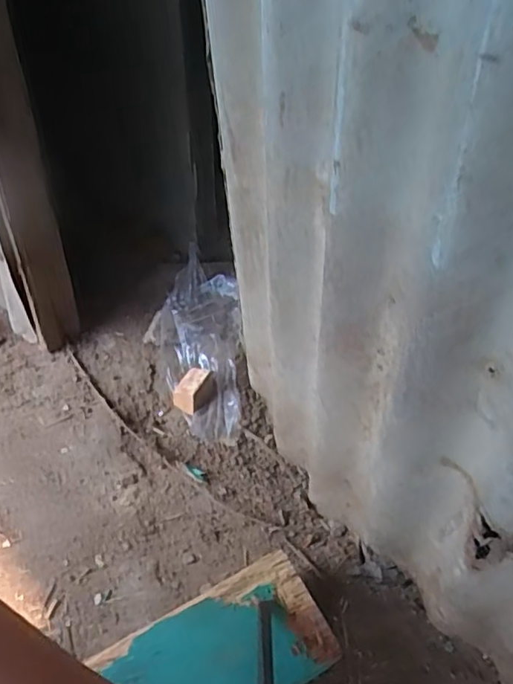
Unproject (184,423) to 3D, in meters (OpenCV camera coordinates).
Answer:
(-0.081, 0.091, 0.653)

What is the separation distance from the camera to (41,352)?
701mm

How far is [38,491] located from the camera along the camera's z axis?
22.87 inches

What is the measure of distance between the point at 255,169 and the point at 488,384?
0.23m

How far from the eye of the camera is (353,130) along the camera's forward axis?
299 mm

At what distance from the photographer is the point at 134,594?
522 mm

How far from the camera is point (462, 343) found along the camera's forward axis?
0.30 m

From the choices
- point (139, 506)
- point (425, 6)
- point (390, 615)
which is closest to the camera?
point (425, 6)

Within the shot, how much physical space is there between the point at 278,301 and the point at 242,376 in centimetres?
22.3

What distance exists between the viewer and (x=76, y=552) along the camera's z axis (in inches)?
21.43

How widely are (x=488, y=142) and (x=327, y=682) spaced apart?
0.44m

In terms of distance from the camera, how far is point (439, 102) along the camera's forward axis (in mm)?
246

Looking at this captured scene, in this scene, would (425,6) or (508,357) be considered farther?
(508,357)

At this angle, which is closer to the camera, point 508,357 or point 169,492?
point 508,357

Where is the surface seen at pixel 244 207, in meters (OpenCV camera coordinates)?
(-0.010, -0.110, 0.479)

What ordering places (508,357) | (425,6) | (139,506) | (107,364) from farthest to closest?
(107,364)
(139,506)
(508,357)
(425,6)

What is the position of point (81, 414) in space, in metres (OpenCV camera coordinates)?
(-0.192, 0.080, 0.643)

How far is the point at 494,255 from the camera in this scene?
0.853 feet

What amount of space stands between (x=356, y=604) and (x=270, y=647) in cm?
10.6

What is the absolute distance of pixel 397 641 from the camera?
0.49 metres

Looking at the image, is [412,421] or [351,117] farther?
[412,421]

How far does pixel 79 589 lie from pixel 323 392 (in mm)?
287

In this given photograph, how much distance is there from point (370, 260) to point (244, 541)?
337mm
